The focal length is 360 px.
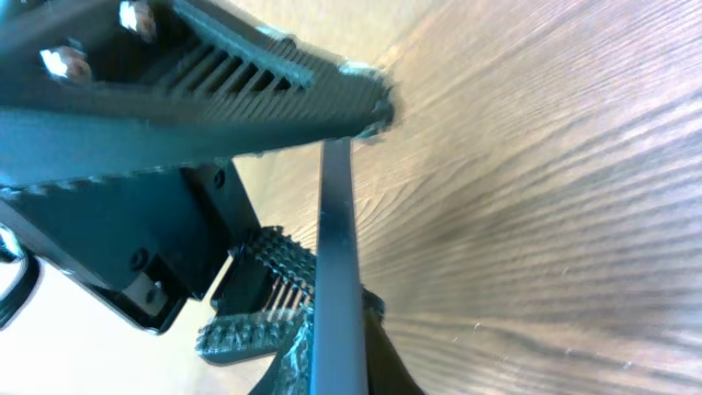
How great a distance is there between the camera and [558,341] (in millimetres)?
174

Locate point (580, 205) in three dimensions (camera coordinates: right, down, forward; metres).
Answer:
(0.126, 0.005, 0.191)

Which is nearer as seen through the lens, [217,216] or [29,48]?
[29,48]

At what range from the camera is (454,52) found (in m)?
0.36

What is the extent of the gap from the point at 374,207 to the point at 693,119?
0.26 metres

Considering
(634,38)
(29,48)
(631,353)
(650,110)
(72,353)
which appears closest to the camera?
(29,48)

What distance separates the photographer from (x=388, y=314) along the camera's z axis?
0.965 feet

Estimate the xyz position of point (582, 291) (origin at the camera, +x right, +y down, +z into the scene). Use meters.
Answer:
(0.116, 0.047, 0.174)

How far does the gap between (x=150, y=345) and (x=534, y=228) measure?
75.2 cm

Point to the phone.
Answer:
[335,241]

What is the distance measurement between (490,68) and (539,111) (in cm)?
8.1

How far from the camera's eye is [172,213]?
134 mm

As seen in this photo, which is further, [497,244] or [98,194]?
[497,244]

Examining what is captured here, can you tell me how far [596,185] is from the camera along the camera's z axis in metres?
0.19

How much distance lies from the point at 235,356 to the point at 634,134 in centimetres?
22.0

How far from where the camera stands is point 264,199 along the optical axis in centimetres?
85.1

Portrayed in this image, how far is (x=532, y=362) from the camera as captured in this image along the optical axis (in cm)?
18.1

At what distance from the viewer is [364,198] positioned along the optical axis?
0.41 metres
